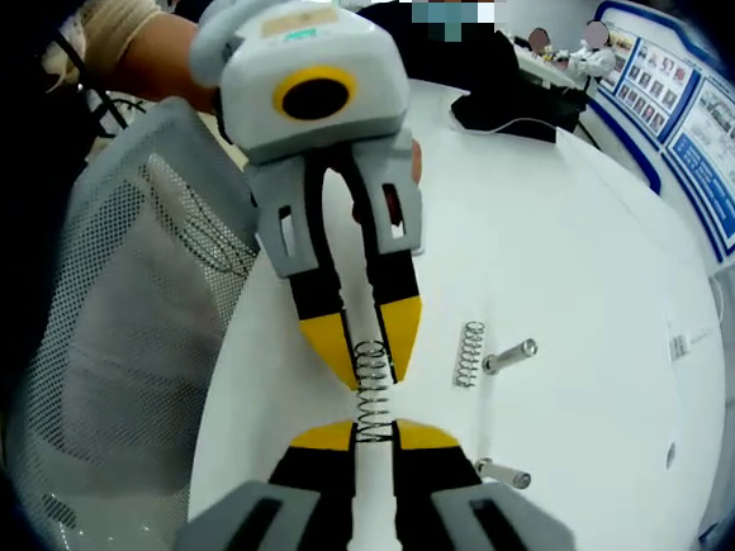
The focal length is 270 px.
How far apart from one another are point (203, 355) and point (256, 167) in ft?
0.750

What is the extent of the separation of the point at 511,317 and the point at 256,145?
0.749 ft

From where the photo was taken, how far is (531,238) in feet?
0.848

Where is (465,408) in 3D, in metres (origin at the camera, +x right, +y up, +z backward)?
(0.074, -0.100, -0.174)

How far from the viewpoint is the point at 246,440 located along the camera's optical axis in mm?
156

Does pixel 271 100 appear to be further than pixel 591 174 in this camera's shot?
No

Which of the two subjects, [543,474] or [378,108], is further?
[543,474]

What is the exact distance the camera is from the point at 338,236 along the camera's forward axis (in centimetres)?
24.5

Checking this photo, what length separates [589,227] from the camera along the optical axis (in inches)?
11.07

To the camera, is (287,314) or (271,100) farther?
(287,314)

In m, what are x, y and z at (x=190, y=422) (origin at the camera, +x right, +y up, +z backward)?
(-0.179, -0.142, -0.194)

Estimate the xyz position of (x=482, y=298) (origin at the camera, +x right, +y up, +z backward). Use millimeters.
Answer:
(101, -19, -220)

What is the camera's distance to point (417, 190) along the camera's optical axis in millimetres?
123

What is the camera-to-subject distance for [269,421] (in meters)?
0.165

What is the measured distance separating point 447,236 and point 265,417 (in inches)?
8.90

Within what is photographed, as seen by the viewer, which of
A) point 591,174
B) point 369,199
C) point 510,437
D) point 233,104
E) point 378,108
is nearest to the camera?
point 233,104

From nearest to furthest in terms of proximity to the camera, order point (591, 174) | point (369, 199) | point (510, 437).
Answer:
point (369, 199) → point (510, 437) → point (591, 174)

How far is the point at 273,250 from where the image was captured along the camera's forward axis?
12.2cm

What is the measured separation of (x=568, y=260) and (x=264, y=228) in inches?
12.20

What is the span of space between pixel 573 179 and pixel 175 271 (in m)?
0.580

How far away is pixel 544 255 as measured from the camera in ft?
0.814

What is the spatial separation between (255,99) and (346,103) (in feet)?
0.104

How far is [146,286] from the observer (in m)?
0.172
